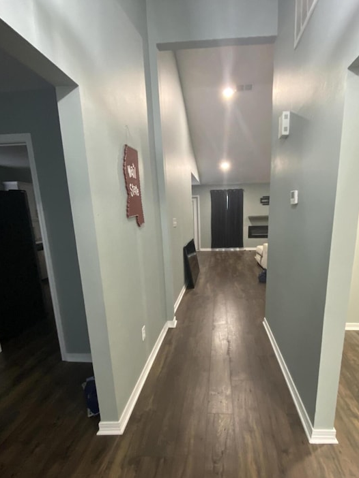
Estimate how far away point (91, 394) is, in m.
1.615
